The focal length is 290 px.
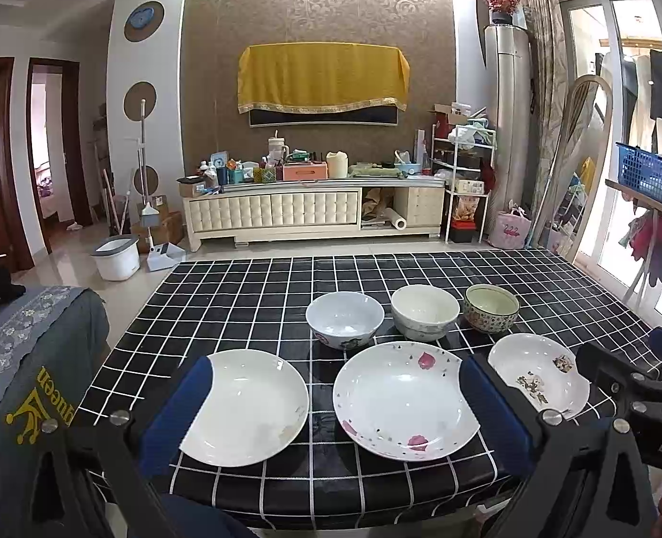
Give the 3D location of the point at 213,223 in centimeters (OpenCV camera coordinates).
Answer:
(-74.4, -28.6, 174.4)

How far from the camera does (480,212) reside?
1.867 meters

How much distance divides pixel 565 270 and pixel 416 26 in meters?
2.029

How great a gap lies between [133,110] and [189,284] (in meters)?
1.964

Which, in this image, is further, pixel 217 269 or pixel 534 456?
pixel 217 269

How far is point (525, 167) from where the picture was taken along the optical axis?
5.662 ft

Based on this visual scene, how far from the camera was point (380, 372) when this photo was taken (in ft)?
1.199

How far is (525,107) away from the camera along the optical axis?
151.8 cm

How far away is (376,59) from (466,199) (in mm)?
1151

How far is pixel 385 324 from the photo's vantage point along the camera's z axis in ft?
1.565

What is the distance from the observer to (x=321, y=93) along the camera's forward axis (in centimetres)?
169.9

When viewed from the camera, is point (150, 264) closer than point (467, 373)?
No

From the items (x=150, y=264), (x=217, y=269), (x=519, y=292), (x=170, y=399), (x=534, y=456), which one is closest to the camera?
(x=534, y=456)

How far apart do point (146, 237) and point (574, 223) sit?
351.4cm

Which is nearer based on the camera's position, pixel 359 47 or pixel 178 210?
pixel 359 47

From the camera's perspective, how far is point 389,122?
1848mm

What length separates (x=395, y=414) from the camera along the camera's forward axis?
12.32 inches

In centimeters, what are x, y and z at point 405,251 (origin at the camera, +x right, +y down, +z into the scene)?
(46.7, -11.3, 180.4)

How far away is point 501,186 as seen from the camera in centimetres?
177.0

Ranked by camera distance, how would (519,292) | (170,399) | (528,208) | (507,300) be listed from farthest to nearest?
(528,208)
(519,292)
(507,300)
(170,399)

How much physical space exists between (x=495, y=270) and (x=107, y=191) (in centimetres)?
241.1

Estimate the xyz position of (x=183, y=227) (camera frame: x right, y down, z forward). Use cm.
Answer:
(-111.3, -31.0, 199.6)

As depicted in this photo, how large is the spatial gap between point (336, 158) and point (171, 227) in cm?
122.8
